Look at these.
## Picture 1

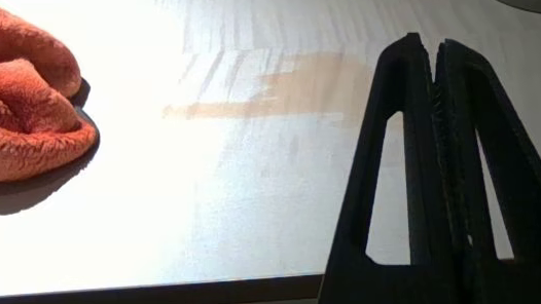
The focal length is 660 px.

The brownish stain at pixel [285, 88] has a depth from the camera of 45 cm.
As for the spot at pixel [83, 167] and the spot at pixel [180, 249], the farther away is the spot at pixel [83, 167].
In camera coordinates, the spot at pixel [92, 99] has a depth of 47 cm.
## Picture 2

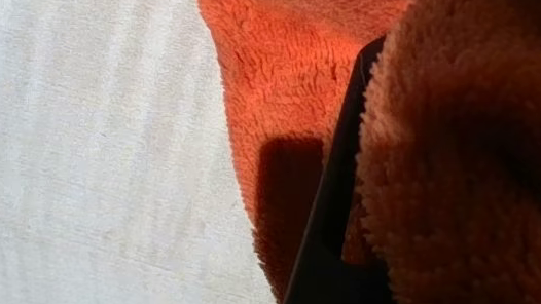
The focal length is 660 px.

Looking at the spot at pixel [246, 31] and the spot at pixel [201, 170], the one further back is the spot at pixel [201, 170].
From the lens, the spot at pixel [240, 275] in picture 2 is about 18 cm away.
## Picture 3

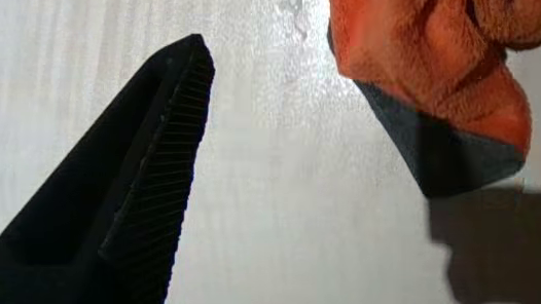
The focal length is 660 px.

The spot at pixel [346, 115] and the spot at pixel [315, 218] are 5 cm apart.
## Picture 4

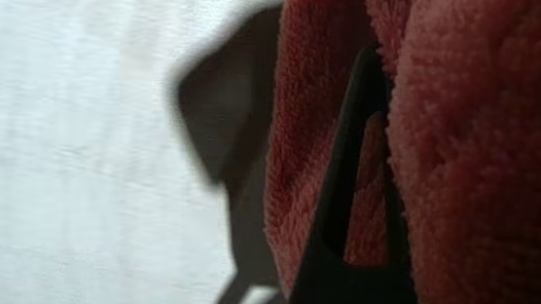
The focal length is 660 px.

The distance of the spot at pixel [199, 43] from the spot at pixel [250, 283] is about 7 cm.
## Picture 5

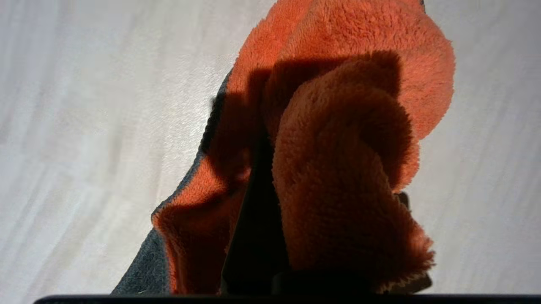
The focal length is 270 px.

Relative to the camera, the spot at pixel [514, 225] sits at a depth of 18 cm.
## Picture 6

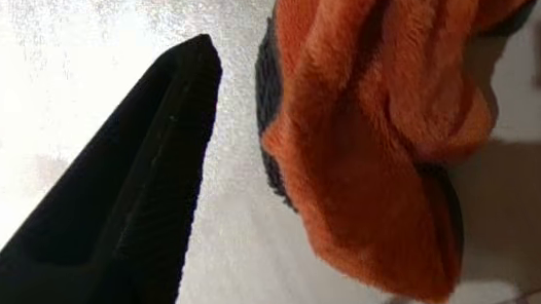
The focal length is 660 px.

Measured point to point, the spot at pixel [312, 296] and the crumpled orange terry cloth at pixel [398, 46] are 13 cm apart.
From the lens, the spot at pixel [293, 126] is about 19 cm away.
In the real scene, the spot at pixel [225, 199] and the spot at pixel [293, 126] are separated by 9 cm, point to point.
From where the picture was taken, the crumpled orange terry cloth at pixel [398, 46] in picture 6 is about 17 cm away.
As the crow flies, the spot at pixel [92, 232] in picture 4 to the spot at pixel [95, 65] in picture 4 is 5 cm.
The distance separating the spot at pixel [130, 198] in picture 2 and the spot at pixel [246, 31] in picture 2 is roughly 7 cm.
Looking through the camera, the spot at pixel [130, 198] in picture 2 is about 18 cm away.
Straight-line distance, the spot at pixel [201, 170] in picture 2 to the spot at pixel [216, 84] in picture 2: 2 cm.
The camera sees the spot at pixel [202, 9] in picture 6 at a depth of 27 cm.
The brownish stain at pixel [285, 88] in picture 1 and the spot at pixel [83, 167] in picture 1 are 13 cm apart.
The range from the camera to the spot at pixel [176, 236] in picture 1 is 36 cm.
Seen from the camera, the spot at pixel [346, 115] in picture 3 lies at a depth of 32 cm.
